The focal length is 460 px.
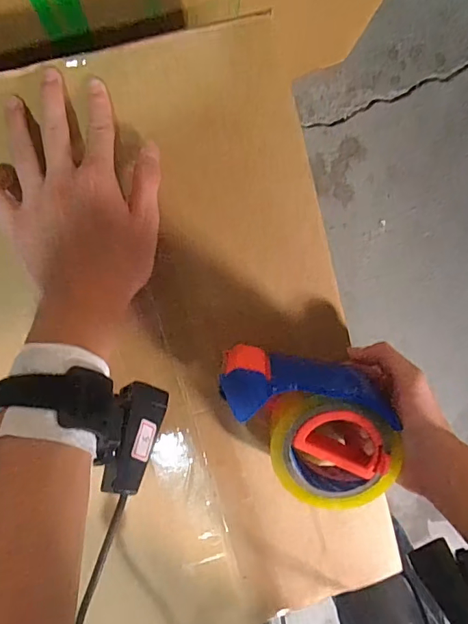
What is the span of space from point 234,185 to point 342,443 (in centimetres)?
25.5

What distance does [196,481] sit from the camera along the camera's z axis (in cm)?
42.4

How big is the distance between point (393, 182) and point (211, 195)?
0.547 m

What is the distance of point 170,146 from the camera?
0.373 m

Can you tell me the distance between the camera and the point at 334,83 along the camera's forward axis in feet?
2.555

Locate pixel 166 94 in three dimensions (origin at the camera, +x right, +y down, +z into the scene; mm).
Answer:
(-54, -174, 367)

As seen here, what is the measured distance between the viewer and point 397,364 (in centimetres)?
37.5

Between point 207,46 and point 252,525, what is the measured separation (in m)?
0.422

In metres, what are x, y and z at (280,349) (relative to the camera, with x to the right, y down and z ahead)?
(0.042, 0.033, 0.410)

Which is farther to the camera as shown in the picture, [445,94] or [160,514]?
[445,94]

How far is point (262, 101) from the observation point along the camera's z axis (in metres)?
0.378

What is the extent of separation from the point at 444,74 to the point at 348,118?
0.184m

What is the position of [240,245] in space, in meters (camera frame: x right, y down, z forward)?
(0.006, -0.058, 0.399)

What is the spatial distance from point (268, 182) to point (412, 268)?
0.559 meters

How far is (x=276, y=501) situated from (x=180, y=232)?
265 millimetres

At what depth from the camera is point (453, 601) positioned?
0.309 m

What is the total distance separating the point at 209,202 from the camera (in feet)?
1.272

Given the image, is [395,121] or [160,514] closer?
[160,514]

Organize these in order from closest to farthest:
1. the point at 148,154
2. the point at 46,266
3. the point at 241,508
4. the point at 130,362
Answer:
the point at 46,266 < the point at 148,154 < the point at 130,362 < the point at 241,508

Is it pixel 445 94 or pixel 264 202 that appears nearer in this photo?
pixel 264 202

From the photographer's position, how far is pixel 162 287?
391 millimetres

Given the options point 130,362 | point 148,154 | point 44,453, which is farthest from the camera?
point 130,362

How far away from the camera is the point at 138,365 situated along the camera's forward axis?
396mm
